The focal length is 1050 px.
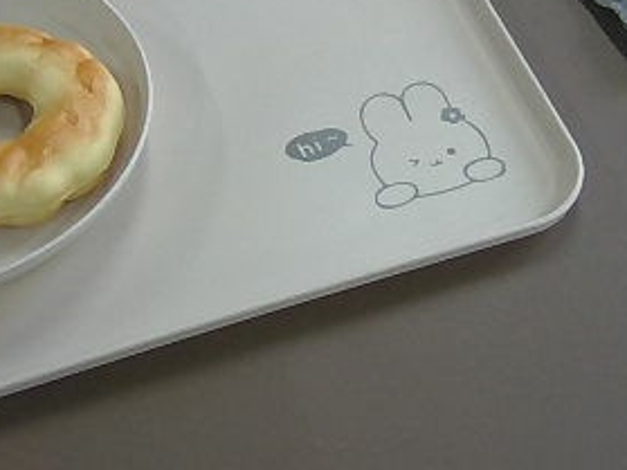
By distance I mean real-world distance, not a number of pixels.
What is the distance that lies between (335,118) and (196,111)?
0.064 m

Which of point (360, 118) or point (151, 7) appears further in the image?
point (151, 7)

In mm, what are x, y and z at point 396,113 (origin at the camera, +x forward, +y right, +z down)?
(471, 38, -55)

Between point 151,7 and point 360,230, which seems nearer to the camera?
point 360,230

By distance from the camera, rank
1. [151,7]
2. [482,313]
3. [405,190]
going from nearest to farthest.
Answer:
[482,313]
[405,190]
[151,7]

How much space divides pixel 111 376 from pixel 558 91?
0.773ft

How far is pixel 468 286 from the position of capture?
421mm

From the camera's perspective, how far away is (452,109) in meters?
0.471

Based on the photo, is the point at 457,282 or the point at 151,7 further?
the point at 151,7

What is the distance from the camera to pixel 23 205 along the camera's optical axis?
419mm

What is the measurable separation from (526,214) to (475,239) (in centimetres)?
3.1

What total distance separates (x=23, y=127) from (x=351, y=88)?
0.481 feet

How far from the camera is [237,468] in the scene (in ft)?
1.262

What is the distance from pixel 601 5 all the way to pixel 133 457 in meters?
0.307

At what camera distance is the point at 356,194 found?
1.466 ft

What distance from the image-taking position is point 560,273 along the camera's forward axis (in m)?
0.423

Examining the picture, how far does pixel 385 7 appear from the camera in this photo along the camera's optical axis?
20.03 inches

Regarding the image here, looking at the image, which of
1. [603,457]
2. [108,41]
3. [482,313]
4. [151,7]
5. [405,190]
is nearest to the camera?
[603,457]

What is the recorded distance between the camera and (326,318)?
417mm

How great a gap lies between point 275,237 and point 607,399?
0.482ft

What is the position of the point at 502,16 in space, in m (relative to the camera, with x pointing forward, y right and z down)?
(0.506, 0.093, -0.107)

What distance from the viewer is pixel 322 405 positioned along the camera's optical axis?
396 millimetres

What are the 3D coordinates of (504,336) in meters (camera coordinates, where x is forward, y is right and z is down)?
(0.408, 0.074, 0.039)
